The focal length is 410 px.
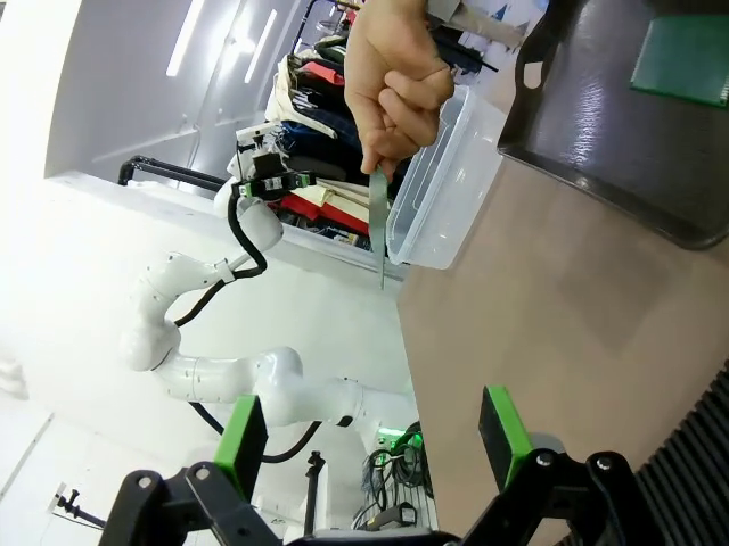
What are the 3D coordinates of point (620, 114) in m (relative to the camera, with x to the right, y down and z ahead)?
(0.265, -0.177, 0.345)

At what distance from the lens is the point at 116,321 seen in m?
2.048

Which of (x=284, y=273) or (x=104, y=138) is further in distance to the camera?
(x=104, y=138)

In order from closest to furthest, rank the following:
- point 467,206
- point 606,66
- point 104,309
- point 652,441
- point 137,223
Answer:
point 652,441 → point 606,66 → point 467,206 → point 137,223 → point 104,309

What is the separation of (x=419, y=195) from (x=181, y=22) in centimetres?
284.9

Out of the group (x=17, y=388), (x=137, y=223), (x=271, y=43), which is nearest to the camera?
(x=137, y=223)

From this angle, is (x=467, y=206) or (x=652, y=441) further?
(x=467, y=206)

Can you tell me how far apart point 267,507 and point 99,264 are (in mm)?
1548

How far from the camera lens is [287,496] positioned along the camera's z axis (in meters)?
2.381

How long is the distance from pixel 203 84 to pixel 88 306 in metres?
2.544

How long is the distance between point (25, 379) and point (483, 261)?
3252 millimetres

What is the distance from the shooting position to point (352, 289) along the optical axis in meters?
1.989

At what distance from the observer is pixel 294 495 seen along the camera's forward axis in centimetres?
237.7

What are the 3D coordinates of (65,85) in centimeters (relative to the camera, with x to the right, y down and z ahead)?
(-153.1, -101.5, 151.5)

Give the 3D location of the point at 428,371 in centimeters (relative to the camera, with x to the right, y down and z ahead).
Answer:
(10.4, 14.3, 66.0)

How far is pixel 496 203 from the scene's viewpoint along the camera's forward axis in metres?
0.613

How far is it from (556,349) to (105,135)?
9.112ft

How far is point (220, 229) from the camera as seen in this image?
77.31 inches

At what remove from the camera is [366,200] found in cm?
192.0

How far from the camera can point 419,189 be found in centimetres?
79.5

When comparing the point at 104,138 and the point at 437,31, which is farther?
the point at 437,31

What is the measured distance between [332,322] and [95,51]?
199.8cm

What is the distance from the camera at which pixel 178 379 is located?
2.789 ft
